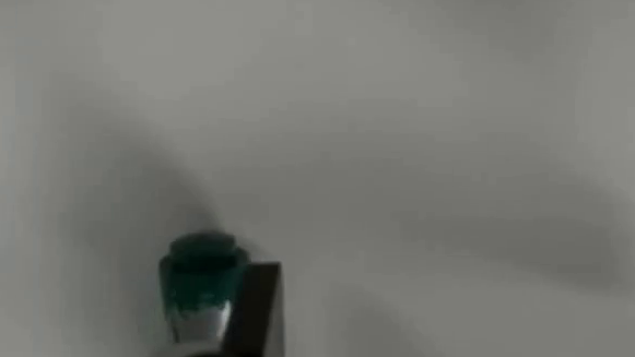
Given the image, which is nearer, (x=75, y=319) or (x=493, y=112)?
(x=493, y=112)

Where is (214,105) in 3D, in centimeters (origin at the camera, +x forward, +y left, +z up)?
(18.1, 2.3, 1.6)

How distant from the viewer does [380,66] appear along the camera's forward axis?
0.18 meters

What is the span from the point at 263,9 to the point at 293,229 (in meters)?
0.05

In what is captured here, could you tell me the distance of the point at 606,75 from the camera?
173mm

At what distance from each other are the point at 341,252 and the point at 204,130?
0.139 feet

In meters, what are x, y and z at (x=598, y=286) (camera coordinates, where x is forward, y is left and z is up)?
(0.185, -0.066, -0.025)

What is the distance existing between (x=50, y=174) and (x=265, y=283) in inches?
2.75

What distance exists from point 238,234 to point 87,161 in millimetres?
38

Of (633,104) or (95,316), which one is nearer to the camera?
(633,104)

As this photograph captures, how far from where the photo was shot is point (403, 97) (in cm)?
17.7

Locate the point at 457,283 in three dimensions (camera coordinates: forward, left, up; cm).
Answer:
(18.8, -3.3, -2.5)

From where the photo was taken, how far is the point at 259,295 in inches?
5.59

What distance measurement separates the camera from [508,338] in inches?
7.49

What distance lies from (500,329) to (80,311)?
0.10m

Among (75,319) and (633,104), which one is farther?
(75,319)

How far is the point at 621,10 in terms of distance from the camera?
0.17 meters

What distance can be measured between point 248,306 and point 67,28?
81 mm

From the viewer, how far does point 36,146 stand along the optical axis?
0.19 metres

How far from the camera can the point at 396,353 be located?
193mm

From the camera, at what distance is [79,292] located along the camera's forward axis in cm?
19.5
